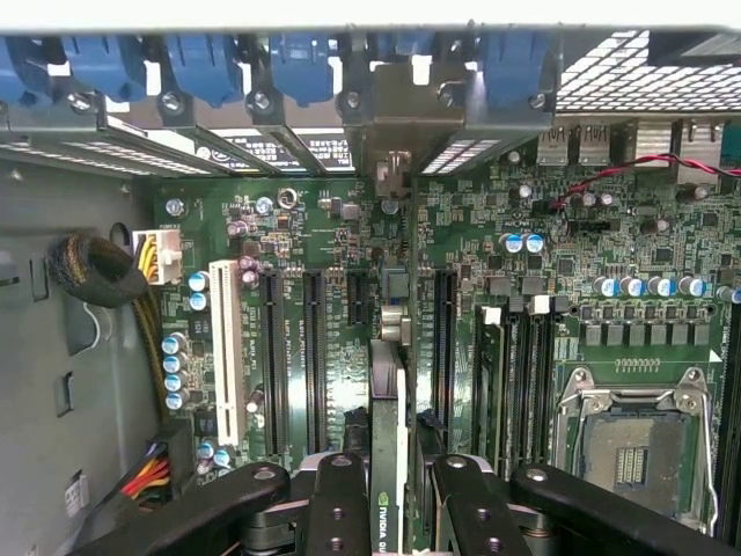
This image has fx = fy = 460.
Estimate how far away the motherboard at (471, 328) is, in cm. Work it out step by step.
True size ≈ 27.3 cm
Edge pixels: (164, 299), (726, 352)
Size in pixels = sqrt((726 - 164)^2 + (352 - 299)^2) = 564 px
Depth = focal length * true size / size in pixels = 460 * 27.3 / 564 = 22.3 cm
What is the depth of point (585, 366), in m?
0.220
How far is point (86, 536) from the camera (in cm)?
16.6
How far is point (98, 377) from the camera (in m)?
0.182
